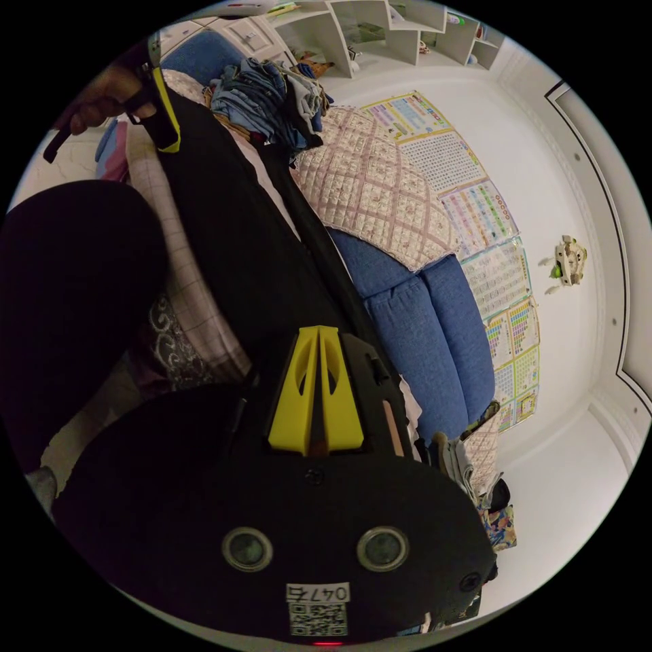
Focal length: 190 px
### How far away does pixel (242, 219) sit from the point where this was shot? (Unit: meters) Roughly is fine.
Roughly 0.33 m.

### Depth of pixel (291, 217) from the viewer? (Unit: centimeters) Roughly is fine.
Somewhere near 66 cm.

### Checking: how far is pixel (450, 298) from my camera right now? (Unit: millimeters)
Approximately 1171 mm.

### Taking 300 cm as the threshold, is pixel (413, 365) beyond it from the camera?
no

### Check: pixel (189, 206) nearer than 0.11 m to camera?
no

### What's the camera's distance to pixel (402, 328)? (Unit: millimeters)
It's 1130 mm away.

